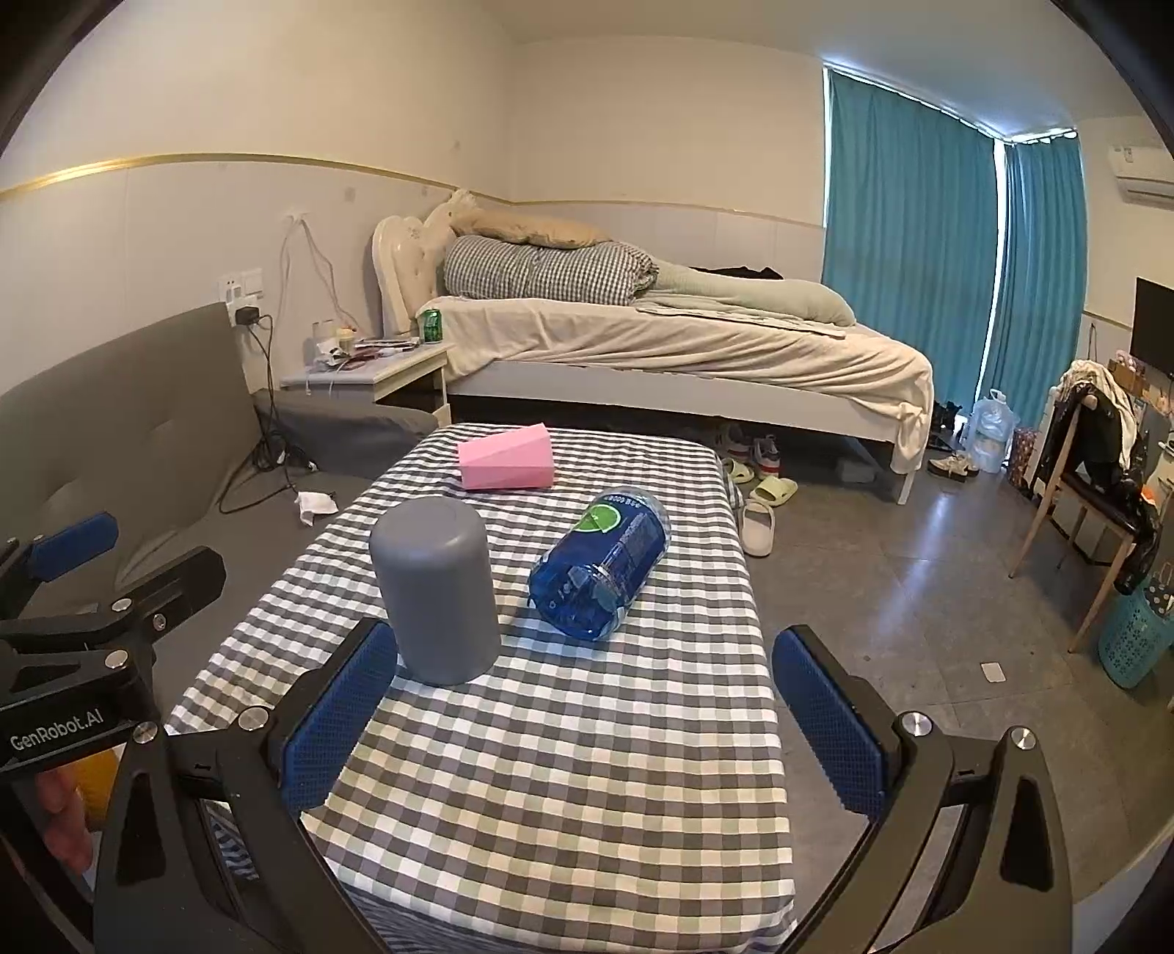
* **the pink box @ [511, 459] real width:** 2.4 inches
* **the blue bottle @ [585, 584] real width:** 2.4 inches
* **distance from camera to the pink box @ [511, 459]:** 17.9 inches
* **the blue bottle @ [585, 584] measured length:** 4.7 inches
* **the blue bottle @ [585, 584] depth (from camera):** 10.8 inches
* **length estimate for the pink box @ [511, 459]:** 3.7 inches
